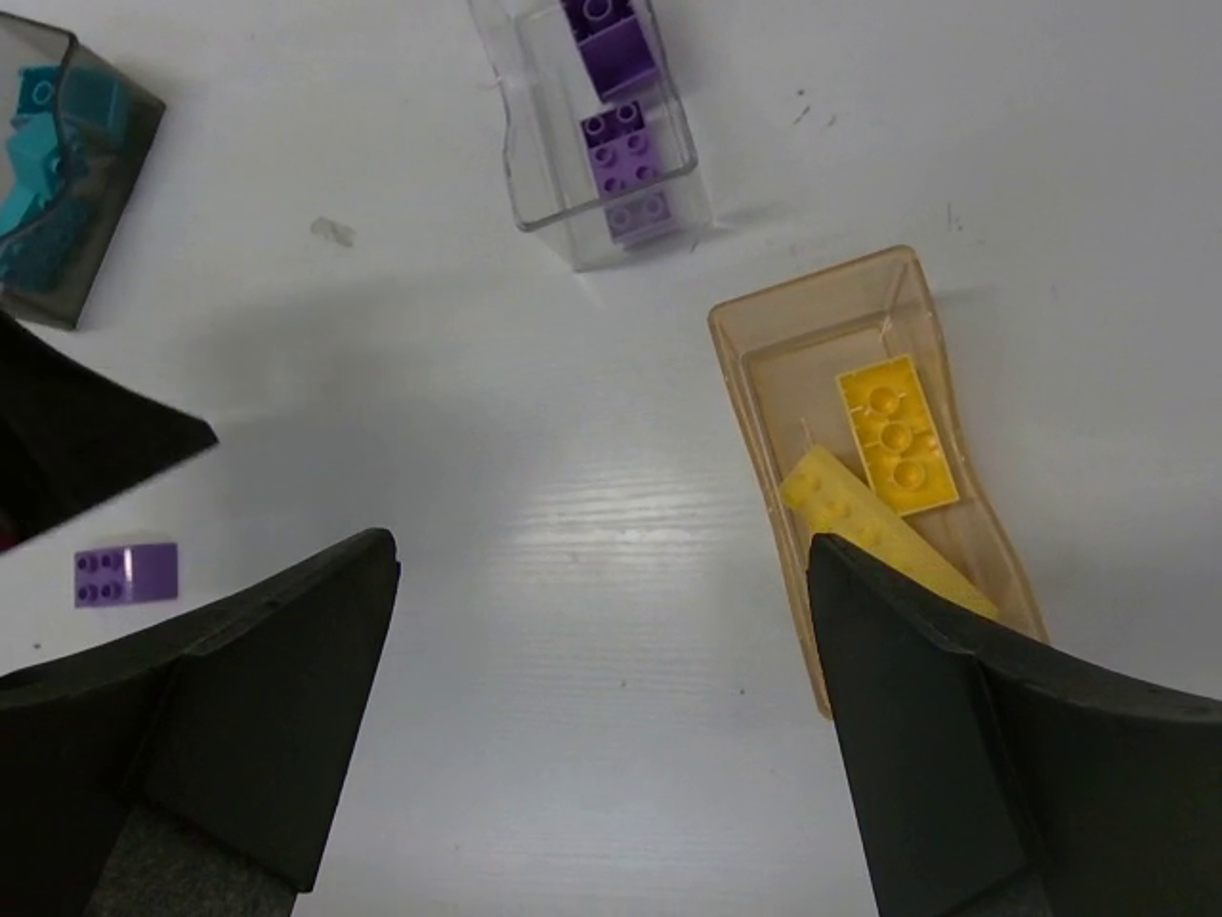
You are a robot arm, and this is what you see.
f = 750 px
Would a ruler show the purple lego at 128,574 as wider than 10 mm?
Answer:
Yes.
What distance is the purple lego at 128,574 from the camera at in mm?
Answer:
It's about 401 mm away.
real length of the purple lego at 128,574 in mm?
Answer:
Looks like 53 mm.
